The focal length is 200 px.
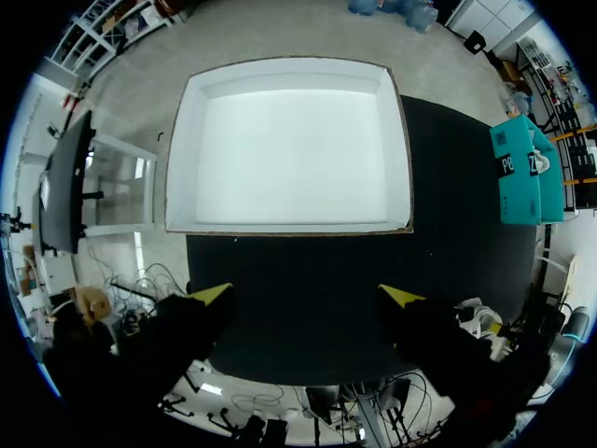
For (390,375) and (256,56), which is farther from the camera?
(256,56)

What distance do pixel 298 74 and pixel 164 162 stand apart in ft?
4.41

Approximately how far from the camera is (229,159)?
353 millimetres

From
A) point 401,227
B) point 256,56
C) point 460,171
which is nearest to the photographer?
point 401,227

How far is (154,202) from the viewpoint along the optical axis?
1166 mm

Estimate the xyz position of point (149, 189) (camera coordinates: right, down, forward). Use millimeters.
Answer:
(-1137, -230, 1121)

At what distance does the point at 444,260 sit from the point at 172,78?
2.19m

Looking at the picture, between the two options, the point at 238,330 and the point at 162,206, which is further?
the point at 162,206

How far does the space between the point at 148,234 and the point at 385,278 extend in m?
1.59

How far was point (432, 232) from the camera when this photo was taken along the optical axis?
13.83 inches

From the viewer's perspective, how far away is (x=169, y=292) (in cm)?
119.0

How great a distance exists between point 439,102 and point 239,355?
1915 millimetres

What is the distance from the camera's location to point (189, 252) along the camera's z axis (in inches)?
14.13

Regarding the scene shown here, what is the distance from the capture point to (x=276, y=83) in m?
0.32

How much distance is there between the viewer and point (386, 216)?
0.35 meters

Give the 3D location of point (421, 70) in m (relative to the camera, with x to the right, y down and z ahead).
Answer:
(1.007, -1.271, 1.069)

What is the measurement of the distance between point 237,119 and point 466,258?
0.62 meters

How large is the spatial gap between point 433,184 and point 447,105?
1450 millimetres

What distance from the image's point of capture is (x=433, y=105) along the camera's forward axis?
0.34 m

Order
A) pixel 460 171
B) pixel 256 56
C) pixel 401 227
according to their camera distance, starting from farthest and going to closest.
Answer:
pixel 256 56 > pixel 460 171 > pixel 401 227

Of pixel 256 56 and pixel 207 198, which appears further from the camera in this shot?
pixel 256 56

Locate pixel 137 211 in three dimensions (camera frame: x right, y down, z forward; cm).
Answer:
(-125.2, -6.5, 109.8)

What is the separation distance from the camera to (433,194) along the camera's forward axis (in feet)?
1.15
